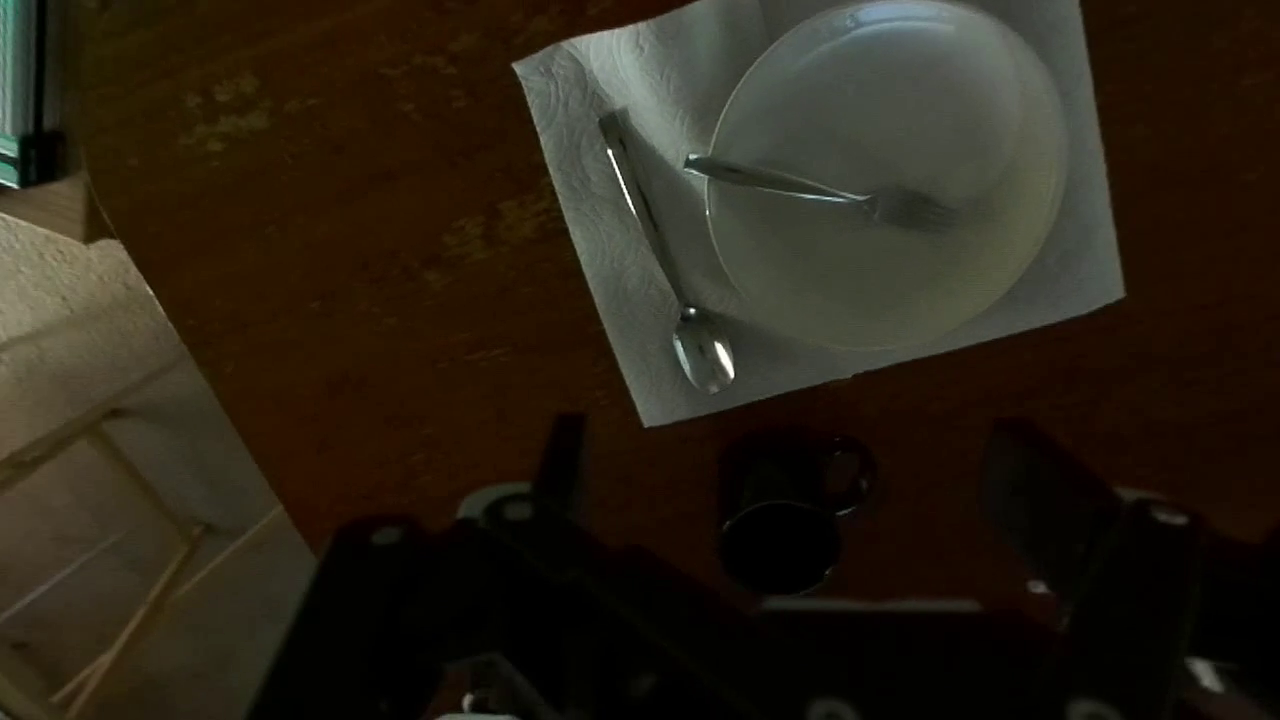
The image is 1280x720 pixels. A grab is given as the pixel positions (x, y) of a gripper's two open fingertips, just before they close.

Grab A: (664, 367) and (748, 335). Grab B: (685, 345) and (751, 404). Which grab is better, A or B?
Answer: A

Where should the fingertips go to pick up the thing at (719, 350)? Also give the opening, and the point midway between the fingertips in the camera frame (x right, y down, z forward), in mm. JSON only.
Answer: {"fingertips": [[670, 363], [737, 331]], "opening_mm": 55, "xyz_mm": [42, -12, 537]}

